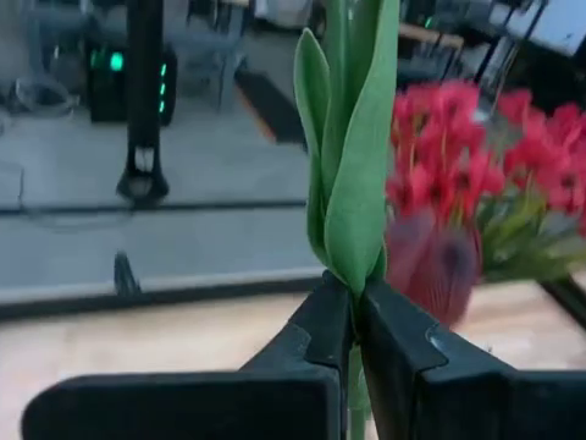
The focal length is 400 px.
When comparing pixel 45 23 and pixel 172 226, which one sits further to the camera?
pixel 45 23

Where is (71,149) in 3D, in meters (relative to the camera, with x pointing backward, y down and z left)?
(-2.320, -0.399, 1.257)

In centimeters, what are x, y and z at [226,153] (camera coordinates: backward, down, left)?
(-266.1, -44.1, 43.7)

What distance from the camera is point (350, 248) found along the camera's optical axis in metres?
0.099

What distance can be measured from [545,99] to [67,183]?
4.746 meters

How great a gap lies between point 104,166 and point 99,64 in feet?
2.116

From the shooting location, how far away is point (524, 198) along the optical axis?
11.07 inches

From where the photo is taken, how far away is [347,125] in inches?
3.87

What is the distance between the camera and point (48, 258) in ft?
5.483

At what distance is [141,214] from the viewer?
2.000 m

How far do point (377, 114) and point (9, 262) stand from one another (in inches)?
75.23

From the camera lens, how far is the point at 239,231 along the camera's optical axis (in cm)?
205.9

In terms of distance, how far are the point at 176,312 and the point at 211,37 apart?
8.910 feet

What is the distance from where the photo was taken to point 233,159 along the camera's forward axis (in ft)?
8.599

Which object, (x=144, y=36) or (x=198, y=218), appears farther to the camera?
(x=198, y=218)

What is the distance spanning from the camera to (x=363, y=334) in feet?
0.294

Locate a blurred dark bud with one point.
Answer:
(435, 264)

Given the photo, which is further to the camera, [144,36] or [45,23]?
[45,23]
